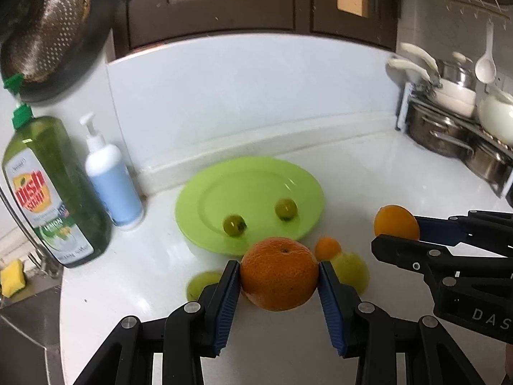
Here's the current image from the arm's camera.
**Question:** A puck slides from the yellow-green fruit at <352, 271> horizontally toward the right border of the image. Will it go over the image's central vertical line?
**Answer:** No.

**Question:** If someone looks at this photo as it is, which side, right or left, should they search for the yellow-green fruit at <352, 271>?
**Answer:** Right.

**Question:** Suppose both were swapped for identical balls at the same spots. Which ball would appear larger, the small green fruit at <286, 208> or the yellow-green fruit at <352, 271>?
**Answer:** The yellow-green fruit.

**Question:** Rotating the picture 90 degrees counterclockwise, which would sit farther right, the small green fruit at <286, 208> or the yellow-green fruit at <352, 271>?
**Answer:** The yellow-green fruit.

